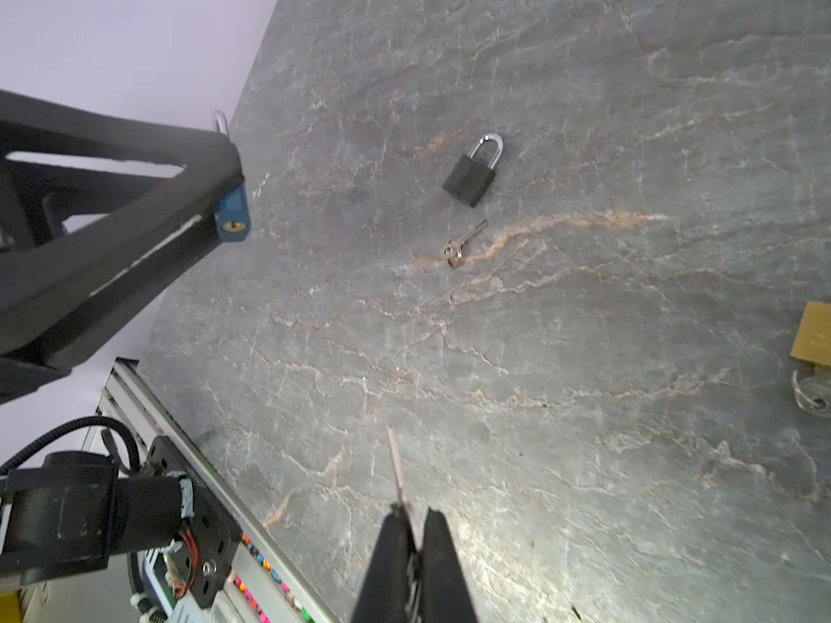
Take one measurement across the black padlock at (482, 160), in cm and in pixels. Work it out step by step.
Physical size ≈ 5.6 cm
Opposite edges: (457, 198), (499, 135)
Size in the image = sqrt((499 - 457)^2 + (198 - 135)^2) = 76 px
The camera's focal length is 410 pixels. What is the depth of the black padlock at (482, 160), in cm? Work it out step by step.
Depth = focal length * physical size / size in the image = 410 * 5.6 / 76 = 30.2 cm
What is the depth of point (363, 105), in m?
0.421
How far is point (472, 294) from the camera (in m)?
0.286
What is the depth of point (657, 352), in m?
0.211
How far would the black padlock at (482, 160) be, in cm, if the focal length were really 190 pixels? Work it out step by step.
Depth = focal length * physical size / size in the image = 190 * 5.6 / 76 = 14.0 cm
